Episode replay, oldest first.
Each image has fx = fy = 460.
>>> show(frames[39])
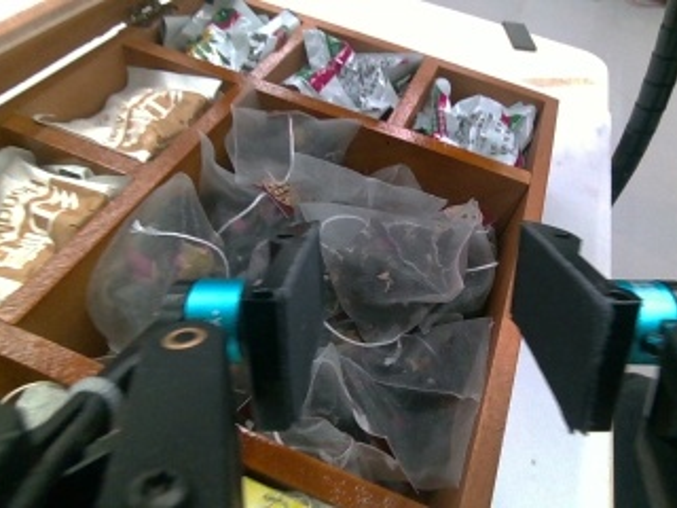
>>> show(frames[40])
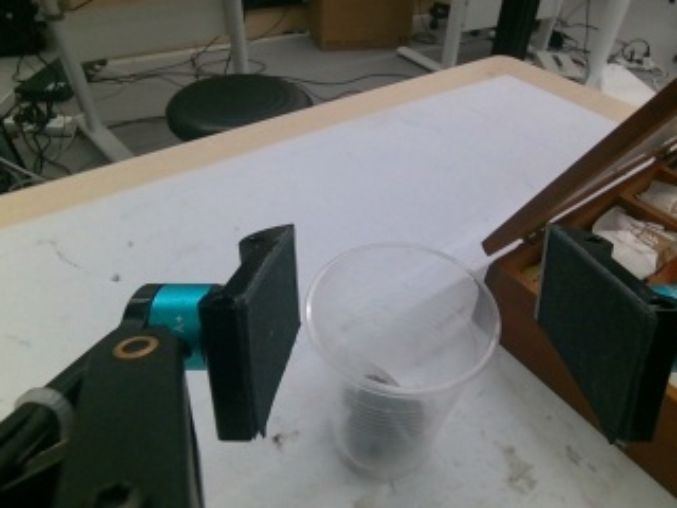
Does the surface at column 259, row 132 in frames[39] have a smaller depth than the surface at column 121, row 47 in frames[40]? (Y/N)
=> Y
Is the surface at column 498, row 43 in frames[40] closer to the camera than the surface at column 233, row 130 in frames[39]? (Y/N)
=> N
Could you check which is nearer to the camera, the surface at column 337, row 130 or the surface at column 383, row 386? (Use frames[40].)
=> surface at column 383, row 386
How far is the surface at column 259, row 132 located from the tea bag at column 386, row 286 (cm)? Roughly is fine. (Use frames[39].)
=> 8
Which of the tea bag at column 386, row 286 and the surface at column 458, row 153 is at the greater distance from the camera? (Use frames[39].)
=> surface at column 458, row 153
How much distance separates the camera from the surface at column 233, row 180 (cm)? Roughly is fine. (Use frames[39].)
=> 16
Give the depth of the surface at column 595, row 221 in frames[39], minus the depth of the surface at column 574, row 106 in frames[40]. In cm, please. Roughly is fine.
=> -28
